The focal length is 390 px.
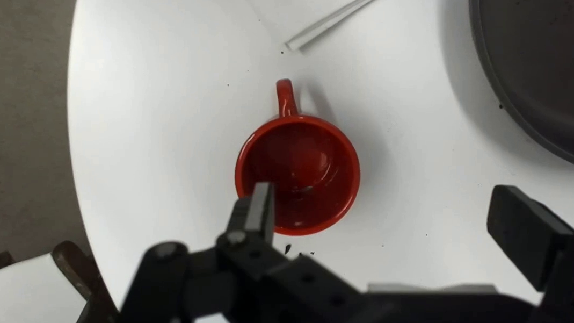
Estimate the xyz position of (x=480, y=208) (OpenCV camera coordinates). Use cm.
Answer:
(18.7, 4.5, 37.1)

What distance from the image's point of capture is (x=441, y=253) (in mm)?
384

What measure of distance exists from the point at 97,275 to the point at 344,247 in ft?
1.83

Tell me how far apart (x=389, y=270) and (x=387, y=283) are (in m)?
0.01

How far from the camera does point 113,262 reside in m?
0.39

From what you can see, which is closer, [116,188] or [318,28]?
[318,28]

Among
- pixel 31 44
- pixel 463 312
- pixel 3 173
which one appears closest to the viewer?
pixel 463 312

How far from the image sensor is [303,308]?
0.09 meters

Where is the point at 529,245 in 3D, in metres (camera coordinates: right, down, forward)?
(0.083, 0.029, 0.131)

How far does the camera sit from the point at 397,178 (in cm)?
36.5

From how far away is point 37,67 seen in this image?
40.74 inches

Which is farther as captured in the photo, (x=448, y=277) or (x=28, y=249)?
(x=28, y=249)

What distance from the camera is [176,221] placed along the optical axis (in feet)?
1.24

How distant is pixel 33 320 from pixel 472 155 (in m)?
0.79

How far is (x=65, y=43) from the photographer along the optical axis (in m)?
1.02

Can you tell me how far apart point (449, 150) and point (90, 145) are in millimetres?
326

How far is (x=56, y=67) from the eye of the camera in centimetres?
103.5

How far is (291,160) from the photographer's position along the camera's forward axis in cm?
34.6

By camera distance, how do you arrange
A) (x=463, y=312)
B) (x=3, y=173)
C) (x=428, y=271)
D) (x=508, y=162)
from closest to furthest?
(x=463, y=312), (x=508, y=162), (x=428, y=271), (x=3, y=173)

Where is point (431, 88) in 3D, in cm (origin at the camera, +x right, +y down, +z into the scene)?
(13.0, -6.5, 34.5)

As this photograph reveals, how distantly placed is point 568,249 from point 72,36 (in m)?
0.37

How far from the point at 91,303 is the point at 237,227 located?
655mm

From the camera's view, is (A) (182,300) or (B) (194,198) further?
(B) (194,198)
